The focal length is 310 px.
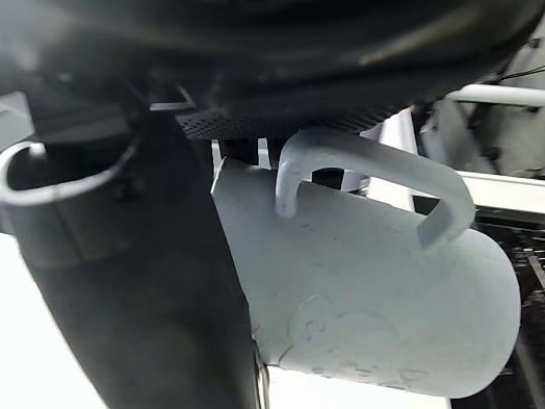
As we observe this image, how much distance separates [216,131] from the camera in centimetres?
8.5

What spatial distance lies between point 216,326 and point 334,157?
0.045m

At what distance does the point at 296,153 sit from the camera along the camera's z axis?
0.243 ft

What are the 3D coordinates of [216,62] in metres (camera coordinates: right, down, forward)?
(-0.008, -0.021, 0.048)

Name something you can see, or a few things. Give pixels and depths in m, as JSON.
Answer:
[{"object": "pale grey cup", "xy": [371, 303], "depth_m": 0.086}]

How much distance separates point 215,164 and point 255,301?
0.157ft

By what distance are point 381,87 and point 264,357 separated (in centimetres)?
7.0

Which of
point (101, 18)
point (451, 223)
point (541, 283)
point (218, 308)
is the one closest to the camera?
point (101, 18)

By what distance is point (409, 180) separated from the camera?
0.077 m

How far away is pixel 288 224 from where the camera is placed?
88 mm

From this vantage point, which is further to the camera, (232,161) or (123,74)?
(232,161)

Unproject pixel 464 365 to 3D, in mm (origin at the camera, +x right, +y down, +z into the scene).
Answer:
(55, 46, 89)

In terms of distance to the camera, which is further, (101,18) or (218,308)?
(218,308)

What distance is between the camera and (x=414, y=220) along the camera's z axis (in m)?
0.096

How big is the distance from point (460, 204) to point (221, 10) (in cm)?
7.1

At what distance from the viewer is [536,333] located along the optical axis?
1.434 feet

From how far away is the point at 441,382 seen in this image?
91mm

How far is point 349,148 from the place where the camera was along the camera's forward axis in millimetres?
73
